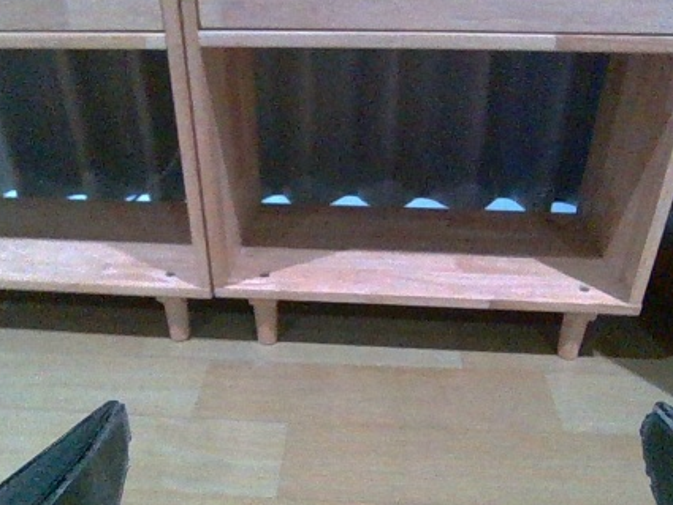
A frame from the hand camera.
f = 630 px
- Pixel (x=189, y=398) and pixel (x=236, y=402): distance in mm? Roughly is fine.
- 70 mm
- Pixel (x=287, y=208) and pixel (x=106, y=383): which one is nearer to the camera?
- pixel (x=106, y=383)
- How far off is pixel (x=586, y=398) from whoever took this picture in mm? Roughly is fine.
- 891 mm
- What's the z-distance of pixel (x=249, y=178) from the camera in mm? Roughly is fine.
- 1006 mm
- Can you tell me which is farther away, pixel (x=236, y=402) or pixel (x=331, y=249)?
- pixel (x=331, y=249)
